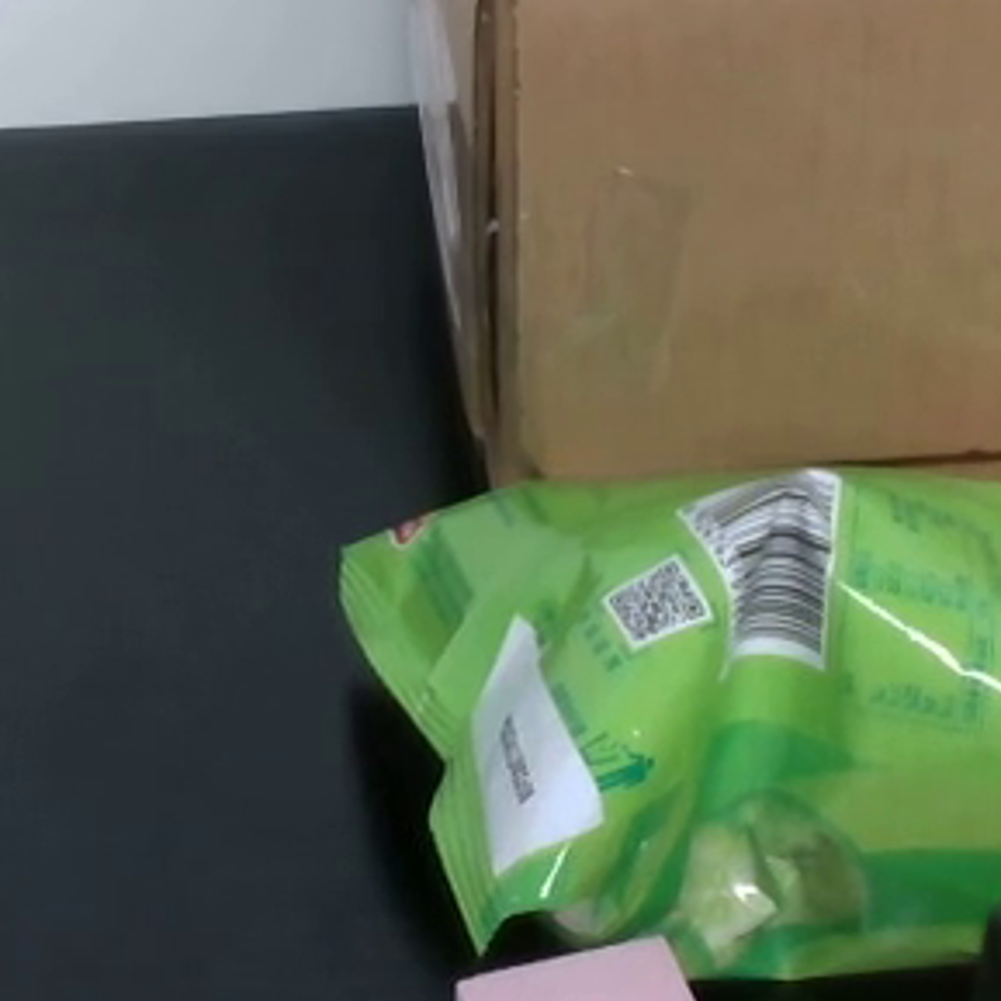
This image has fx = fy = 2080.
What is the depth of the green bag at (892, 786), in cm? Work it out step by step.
True size ≈ 8.3 cm
Opposite edges: (874, 472), (903, 966)
Size in the image = √((903 - 874)² + (966 - 472)²) = 495 px
Depth = focal length × true size / size in the image = 2080 × 8.3 / 495 = 34.9 cm
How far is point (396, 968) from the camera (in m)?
0.362
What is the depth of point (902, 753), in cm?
33.8
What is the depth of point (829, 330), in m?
0.391
